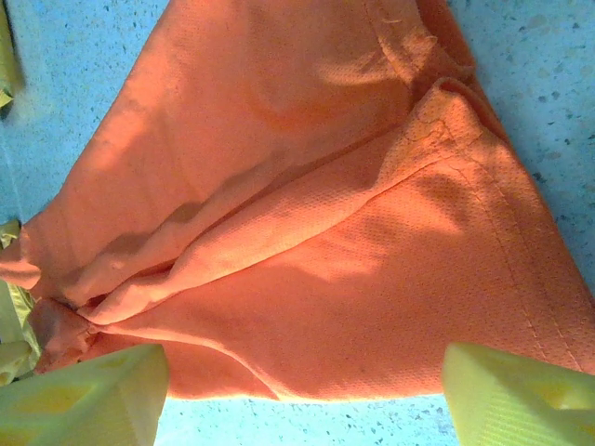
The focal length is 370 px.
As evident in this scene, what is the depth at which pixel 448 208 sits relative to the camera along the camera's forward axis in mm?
123

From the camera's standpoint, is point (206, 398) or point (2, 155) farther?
point (2, 155)

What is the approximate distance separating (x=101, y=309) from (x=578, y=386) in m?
0.31

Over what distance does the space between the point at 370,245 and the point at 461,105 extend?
0.06m

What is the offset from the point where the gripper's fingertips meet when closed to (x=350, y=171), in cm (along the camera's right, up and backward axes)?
(1.6, 5.3, -3.1)

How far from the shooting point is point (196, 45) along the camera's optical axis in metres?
0.18

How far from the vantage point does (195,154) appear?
20.7 cm

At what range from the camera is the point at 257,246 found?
164 millimetres

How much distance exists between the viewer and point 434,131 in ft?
0.35

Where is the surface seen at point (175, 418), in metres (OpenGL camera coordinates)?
(-0.107, -0.166, -0.312)

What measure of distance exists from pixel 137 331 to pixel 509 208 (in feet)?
0.83

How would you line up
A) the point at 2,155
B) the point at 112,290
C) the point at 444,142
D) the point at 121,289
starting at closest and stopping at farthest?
the point at 444,142 → the point at 121,289 → the point at 112,290 → the point at 2,155

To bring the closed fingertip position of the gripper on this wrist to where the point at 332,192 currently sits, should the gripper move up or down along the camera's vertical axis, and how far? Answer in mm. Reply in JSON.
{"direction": "up", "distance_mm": 47}

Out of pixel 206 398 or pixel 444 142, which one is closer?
pixel 444 142

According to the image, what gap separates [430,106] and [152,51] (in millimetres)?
167

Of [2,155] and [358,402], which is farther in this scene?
[2,155]

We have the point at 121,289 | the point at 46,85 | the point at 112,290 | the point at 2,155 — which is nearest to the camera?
the point at 121,289

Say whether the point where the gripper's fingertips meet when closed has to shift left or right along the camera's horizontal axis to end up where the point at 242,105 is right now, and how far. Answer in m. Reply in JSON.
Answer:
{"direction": "left", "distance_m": 0.029}

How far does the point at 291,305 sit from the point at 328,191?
72mm

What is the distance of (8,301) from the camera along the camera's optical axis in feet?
1.74

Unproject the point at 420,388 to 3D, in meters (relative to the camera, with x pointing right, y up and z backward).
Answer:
(0.048, -0.063, -0.141)

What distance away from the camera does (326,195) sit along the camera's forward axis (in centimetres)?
13.0

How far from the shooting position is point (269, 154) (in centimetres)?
16.8

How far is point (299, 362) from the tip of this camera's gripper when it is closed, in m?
0.09

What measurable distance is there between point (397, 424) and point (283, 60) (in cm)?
16.9

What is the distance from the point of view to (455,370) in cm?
8.7

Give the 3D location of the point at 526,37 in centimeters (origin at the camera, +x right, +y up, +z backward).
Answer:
(6.8, 5.6, -10.7)
